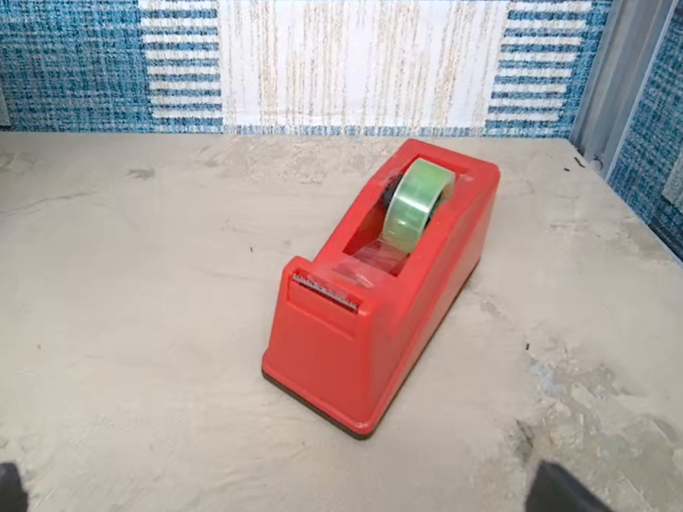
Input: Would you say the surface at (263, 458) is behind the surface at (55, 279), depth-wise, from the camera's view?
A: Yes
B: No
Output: B
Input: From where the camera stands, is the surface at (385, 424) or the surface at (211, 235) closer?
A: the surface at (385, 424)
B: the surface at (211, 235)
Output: A
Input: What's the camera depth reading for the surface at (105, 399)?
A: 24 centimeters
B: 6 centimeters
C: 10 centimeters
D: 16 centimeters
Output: A
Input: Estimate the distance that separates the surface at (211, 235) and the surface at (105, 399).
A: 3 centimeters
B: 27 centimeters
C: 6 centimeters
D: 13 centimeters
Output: D
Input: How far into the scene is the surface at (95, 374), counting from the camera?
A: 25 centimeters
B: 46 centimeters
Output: A
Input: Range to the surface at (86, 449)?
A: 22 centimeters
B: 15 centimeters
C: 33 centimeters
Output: A
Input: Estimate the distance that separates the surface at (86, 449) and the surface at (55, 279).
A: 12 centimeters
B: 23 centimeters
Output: A
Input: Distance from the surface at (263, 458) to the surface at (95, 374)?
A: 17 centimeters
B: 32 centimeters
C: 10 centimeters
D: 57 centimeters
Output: C
